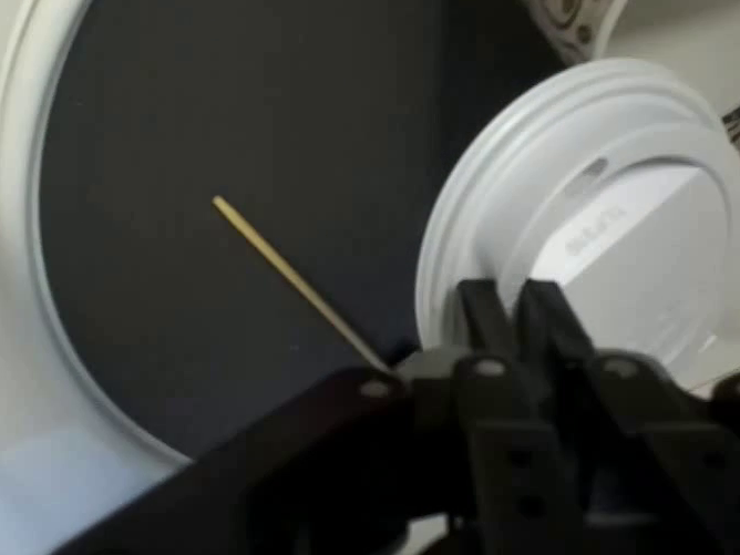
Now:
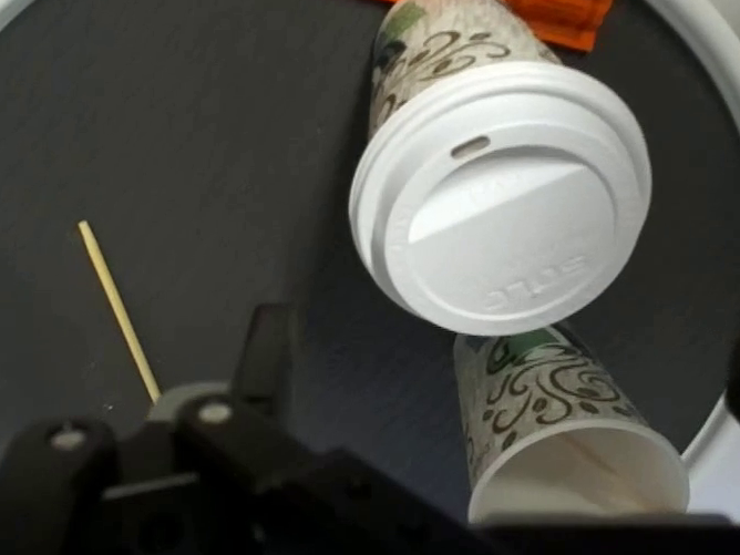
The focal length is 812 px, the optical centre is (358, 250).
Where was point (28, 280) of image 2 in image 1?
[179, 255]
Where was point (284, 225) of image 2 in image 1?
[408, 107]
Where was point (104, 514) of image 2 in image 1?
on the gripper
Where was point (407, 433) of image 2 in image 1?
hidden
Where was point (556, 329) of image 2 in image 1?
hidden
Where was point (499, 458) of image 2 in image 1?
hidden
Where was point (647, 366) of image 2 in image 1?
out of view
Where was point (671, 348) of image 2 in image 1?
out of view
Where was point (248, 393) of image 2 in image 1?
on the gripper
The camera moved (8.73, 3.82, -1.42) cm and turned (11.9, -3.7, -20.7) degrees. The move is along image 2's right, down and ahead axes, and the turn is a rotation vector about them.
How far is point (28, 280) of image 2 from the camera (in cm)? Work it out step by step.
Same point in image 1: (179, 255)
Lens distortion: small
Corrected for the turn = (179, 255) rotated by (-11.9, 3.7, 20.7) degrees = (210, 366)
Disparity in x = 210 - 28 = 182 px
Pixels from centre = 210 - 358 = -148 px
Depth = (focal length * move right - pixels from centre * move ahead) / disparity = (812 * 8.73 - (-148) * (-1.42)) / 182 = (7088.76 - 210.16) / 182 = 6878.6 / 182 = 37.8 cm
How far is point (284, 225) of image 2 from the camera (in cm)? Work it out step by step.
Same point in image 1: (408, 107)
Lens distortion: small
Corrected for the turn = (408, 107) rotated by (-11.9, 3.7, 20.7) degrees = (476, 309)
Disparity in x = 476 - 284 = 192 px
Pixels from centre = 476 - 358 = 118 px
Depth = (focal length * move right - pixels from centre * move ahead) / disparity = (812 * 8.73 - 118 * (-1.42)) / 192 = (7088.76 - (-167.56)) / 192 = 7256.32 / 192 = 37.8 cm
